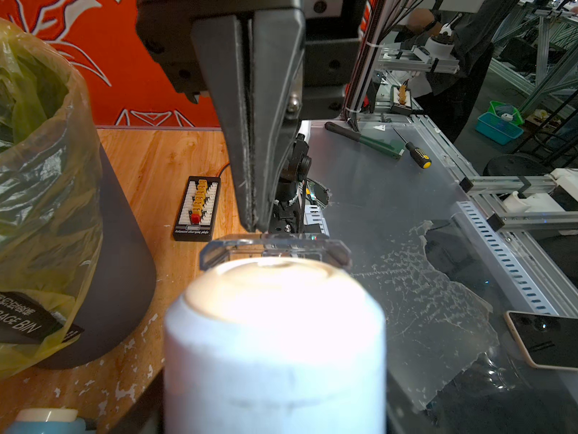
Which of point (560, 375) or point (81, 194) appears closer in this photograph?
point (81, 194)

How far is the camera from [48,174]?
0.143 meters

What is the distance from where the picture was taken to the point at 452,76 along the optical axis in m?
1.219

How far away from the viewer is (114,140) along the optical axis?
0.563 meters

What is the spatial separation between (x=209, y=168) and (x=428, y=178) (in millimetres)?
544

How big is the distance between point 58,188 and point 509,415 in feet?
1.828

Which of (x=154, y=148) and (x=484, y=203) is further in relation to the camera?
(x=484, y=203)

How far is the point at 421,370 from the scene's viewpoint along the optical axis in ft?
1.205

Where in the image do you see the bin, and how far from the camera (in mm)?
(122, 282), 277 mm

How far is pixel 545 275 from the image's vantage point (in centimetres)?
50.7

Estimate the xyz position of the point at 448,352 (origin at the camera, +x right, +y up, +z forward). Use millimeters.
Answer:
(238, -191, 388)

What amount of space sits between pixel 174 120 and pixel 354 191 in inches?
21.33

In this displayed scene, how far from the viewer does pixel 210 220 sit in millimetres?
449

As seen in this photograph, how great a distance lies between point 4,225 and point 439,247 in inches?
23.56

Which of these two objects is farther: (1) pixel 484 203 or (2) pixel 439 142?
(2) pixel 439 142

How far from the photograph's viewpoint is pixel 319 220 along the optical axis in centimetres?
50.6

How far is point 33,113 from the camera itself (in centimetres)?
22.6

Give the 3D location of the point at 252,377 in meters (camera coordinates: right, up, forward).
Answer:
(-0.007, -0.030, 0.049)
